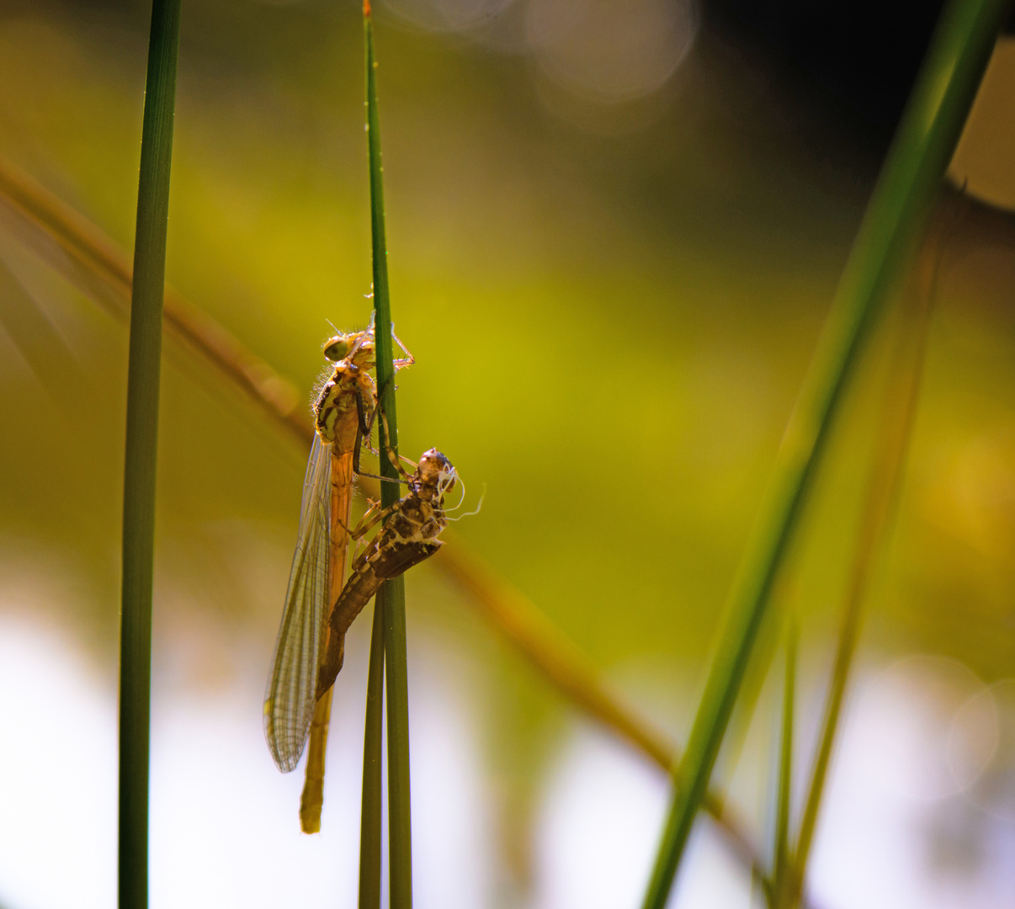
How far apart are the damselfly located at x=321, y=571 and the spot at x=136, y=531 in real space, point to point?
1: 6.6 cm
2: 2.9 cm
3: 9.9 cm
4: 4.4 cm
2
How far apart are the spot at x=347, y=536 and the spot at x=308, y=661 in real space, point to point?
1.0 cm
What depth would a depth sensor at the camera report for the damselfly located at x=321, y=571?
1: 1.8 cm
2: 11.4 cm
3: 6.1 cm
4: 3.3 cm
3
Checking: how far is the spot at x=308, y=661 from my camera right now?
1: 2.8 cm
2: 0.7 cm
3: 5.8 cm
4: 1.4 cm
3
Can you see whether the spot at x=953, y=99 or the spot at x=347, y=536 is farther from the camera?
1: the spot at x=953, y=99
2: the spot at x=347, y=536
2
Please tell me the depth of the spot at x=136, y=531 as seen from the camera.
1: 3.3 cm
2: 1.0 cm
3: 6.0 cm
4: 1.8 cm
1
